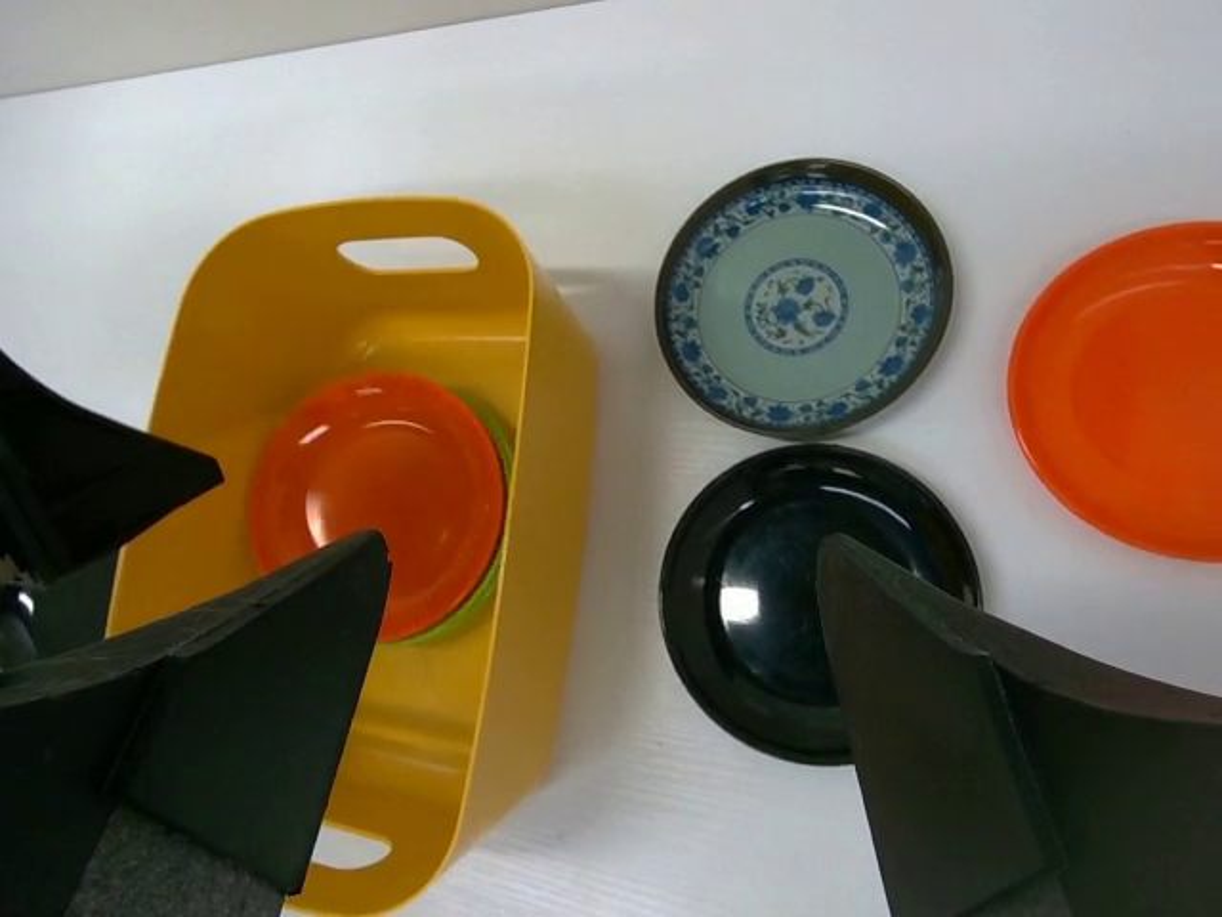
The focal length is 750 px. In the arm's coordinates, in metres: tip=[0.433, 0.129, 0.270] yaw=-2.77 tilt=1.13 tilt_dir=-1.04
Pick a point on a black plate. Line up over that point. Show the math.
Black plate: pixel (739, 606)
Spot straight below the gripper: (782, 598)
Offset right in the picture ~ -0.022 m
Offset up in the picture ~ -0.004 m
Picture right, in the arm's axes = (cos(yaw), sin(yaw)) = (cos(-2.77), sin(-2.77)) = (-0.932, -0.363)
Picture up, in the arm's axes = (-sin(yaw), cos(yaw)) = (0.363, -0.932)
Move = offset right * picture right + offset up * picture up = -0.022 * (-0.932, -0.363) + (-0.004) * (0.363, -0.932) = (0.019, 0.012) m
Goal = tip + move = (0.433, 0.129) + (0.019, 0.012) = (0.452, 0.141) m
Length of the move = sqrt(0.019**2 + 0.012**2) = 0.022 m
Lined up before the move (within 0.02 m)? 0.022 >= 0.02, so no
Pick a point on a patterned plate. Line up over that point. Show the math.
Patterned plate: pixel (808, 285)
Spot straight below the gripper: (782, 598)
Offset right in the picture ~ 0.022 m
Offset up in the picture ~ 0.163 m
Picture right, in the arm's axes = (cos(yaw), sin(yaw)) = (cos(-2.77), sin(-2.77)) = (-0.932, -0.363)
Picture up, in the arm's axes = (-sin(yaw), cos(yaw)) = (0.363, -0.932)
Move = offset right * picture right + offset up * picture up = 0.022 * (-0.932, -0.363) + 0.163 * (0.363, -0.932) = (0.039, -0.160) m
Goal = tip + move = (0.433, 0.129) + (0.039, -0.160) = (0.472, -0.031) m
Length of the move = sqrt(0.039**2 + (-0.160)**2) = 0.165 m
Lined up before the move (within 0.02 m)? 0.165 >= 0.02, so no
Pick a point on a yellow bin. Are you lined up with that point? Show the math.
Yellow bin: pixel (281, 316)
Spot straight below the gripper: (782, 598)
Offset right in the picture ~ -0.270 m
Offset up in the picture ~ 0.161 m
Picture right, in the arm's axes = (cos(yaw), sin(yaw)) = (cos(-2.77), sin(-2.77)) = (-0.932, -0.363)
Picture up, in the arm's axes = (-sin(yaw), cos(yaw)) = (0.363, -0.932)
Move = offset right * picture right + offset up * picture up = -0.270 * (-0.932, -0.363) + 0.161 * (0.363, -0.932) = (0.310, -0.052) m
Goal = tip + move = (0.433, 0.129) + (0.310, -0.052) = (0.743, 0.077) m
Length of the move = sqrt(0.310**2 + (-0.052)**2) = 0.314 m
Lined up (within 0.02 m)? 0.314 >= 0.02, so no
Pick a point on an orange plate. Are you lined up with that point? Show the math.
Orange plate: pixel (1114, 362)
Spot straight below the gripper: (782, 598)
Offset right in the picture ~ 0.157 m
Offset up in the picture ~ 0.104 m
Picture right, in the arm's axes = (cos(yaw), sin(yaw)) = (cos(-2.77), sin(-2.77)) = (-0.932, -0.363)
Picture up, in the arm's axes = (-sin(yaw), cos(yaw)) = (0.363, -0.932)
Move = offset right * picture right + offset up * picture up = 0.157 * (-0.932, -0.363) + 0.104 * (0.363, -0.932) = (-0.109, -0.154) m
Goal = tip + move = (0.433, 0.129) + (-0.109, -0.154) = (0.324, -0.025) m
Length of the move = sqrt((-0.109)**2 + (-0.154)**2) = 0.189 m
Lined up (within 0.02 m)? 0.189 >= 0.02, so no
